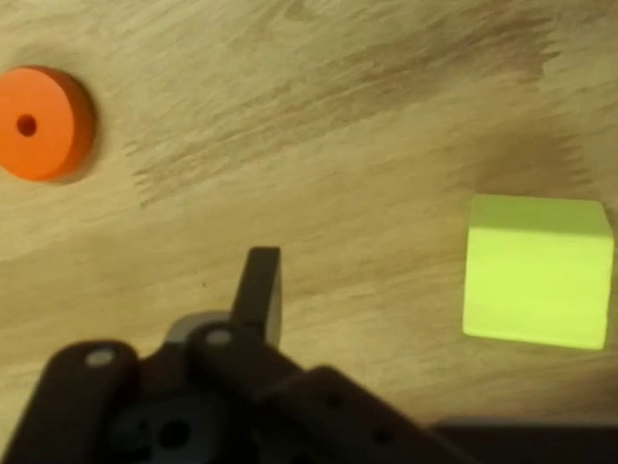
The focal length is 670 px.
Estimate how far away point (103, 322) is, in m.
0.23
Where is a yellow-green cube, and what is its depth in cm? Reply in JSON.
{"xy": [538, 271], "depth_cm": 16.1}
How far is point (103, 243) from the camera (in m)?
0.22
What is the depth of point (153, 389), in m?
0.11
